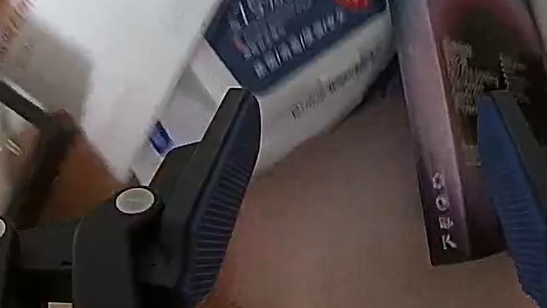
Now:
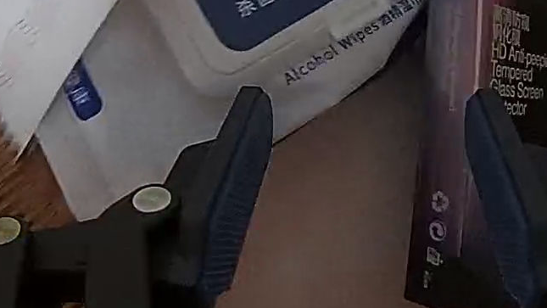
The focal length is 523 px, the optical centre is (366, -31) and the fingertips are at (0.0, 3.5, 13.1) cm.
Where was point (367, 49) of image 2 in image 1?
[348, 89]
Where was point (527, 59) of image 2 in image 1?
[476, 76]
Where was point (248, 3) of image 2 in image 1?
[262, 69]
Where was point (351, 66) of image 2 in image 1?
[337, 102]
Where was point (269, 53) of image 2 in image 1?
[280, 98]
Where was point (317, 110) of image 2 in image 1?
[313, 132]
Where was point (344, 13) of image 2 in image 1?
[329, 66]
